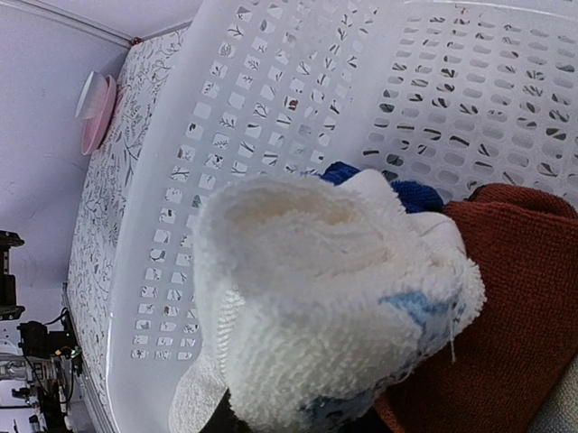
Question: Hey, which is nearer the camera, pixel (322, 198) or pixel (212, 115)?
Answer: pixel (322, 198)

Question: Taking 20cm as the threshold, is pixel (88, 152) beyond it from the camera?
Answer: yes

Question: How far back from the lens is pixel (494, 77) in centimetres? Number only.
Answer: 12.4

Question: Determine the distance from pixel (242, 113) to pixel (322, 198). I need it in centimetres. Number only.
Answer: 8.4

